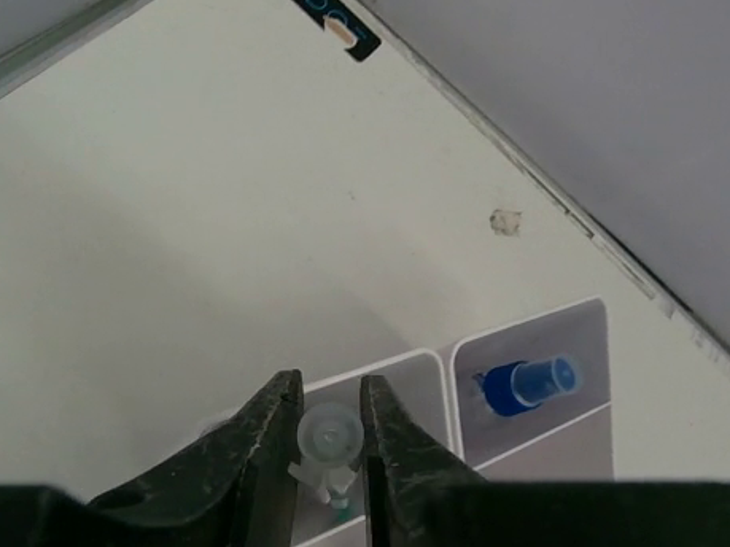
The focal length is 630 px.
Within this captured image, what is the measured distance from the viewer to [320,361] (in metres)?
0.353

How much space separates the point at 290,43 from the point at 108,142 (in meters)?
0.148

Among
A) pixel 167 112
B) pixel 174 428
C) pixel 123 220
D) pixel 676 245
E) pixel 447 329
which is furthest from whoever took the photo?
pixel 676 245

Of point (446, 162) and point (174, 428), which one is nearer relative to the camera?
point (174, 428)

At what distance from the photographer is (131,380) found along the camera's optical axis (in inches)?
11.98

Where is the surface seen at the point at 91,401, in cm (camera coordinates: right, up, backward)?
(-13.1, -6.1, -29.2)

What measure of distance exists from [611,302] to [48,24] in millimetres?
431

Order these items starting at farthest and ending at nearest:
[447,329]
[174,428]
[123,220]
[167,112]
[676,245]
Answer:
[676,245]
[447,329]
[167,112]
[123,220]
[174,428]

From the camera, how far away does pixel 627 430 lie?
439mm

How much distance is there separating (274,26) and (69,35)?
0.424 feet

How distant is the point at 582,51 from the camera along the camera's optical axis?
444 millimetres

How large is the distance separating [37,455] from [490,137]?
38.8 centimetres

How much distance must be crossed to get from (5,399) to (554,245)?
0.372 meters

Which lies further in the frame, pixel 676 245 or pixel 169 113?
pixel 676 245

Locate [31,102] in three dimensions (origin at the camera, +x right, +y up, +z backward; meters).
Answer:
(-0.178, 0.091, -0.334)

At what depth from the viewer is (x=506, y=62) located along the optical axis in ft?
1.573

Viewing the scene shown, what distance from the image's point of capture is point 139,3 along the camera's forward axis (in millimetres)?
394

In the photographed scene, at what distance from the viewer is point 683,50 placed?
41.0cm

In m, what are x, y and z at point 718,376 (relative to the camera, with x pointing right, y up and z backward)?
(0.287, -0.083, -0.504)

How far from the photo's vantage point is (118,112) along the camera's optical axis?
0.355 meters

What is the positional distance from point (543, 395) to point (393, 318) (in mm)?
141

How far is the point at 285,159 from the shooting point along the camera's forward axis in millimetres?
393

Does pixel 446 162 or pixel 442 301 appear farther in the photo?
pixel 446 162
